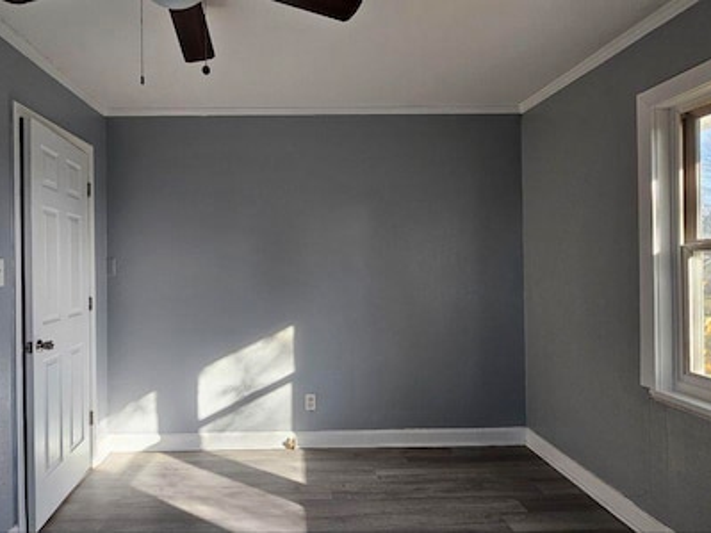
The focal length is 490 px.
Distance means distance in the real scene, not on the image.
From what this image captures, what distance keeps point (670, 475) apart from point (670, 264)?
2.94 ft

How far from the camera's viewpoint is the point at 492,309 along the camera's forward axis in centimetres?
350

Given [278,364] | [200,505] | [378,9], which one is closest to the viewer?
[378,9]

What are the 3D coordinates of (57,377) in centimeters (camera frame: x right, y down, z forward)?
(-156, 58, 238)

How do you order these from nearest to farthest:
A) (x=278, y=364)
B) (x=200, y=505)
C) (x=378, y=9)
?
1. (x=378, y=9)
2. (x=200, y=505)
3. (x=278, y=364)

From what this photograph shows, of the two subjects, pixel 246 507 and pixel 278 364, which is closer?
pixel 246 507

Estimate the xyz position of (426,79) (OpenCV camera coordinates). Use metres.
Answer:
(0.40, -1.08, 2.89)

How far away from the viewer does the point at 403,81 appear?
2.90m

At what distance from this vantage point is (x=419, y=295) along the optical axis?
342 centimetres

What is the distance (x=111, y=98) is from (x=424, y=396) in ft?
9.36

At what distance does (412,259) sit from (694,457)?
5.91ft

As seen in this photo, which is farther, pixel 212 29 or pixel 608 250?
pixel 608 250

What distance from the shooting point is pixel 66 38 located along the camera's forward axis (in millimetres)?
2114

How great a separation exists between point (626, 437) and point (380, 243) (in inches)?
68.0

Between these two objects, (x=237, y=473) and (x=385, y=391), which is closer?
(x=237, y=473)

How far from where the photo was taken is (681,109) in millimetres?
2229

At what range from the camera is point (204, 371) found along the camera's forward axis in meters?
3.22

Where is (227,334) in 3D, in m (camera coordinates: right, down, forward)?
(-0.88, 0.46, 3.24)

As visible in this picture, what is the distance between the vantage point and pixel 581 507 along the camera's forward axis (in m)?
2.67

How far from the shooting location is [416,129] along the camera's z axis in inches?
134

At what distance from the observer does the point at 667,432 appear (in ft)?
7.45

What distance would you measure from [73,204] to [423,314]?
231 centimetres

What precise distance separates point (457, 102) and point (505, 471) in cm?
235
